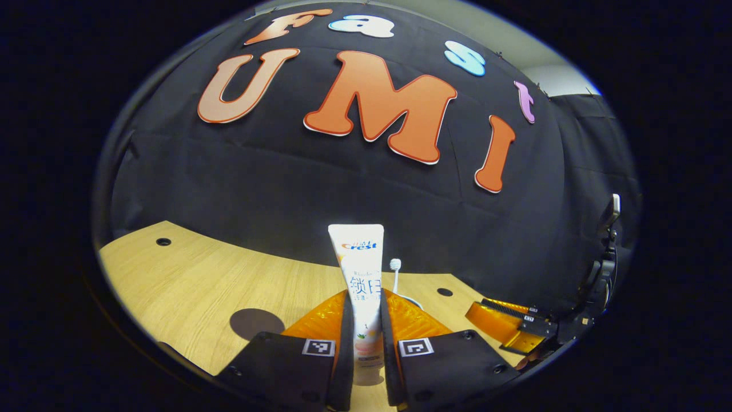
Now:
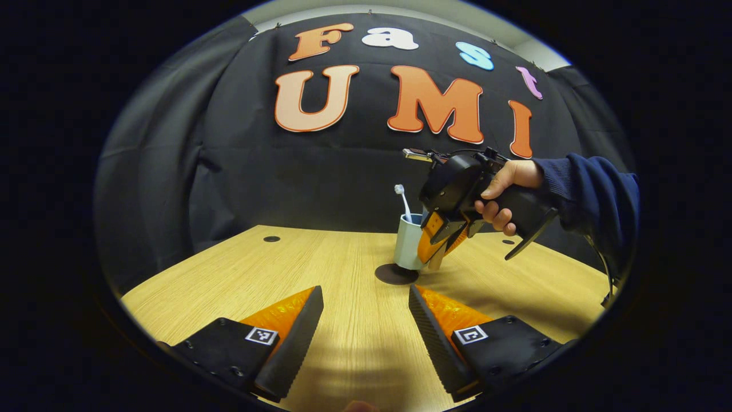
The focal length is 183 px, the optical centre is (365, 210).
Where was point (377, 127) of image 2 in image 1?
[292, 124]
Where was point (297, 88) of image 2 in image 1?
[230, 73]
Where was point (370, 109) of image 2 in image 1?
[291, 100]
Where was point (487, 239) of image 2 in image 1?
[416, 288]
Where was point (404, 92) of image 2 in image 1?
[340, 81]
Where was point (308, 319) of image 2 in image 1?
on the gripper
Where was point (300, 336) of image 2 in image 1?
on the gripper
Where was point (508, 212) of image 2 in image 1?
moved
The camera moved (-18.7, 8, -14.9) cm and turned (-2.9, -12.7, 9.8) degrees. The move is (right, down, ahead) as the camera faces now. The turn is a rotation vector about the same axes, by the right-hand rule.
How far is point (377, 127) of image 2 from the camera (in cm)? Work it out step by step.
Same point in image 1: (292, 124)
Lens distortion: too large to triangulate
Depth ≈ 56.6 cm
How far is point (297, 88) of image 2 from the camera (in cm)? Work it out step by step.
Same point in image 1: (230, 73)
Lens distortion: too large to triangulate
Depth ≈ 50.3 cm
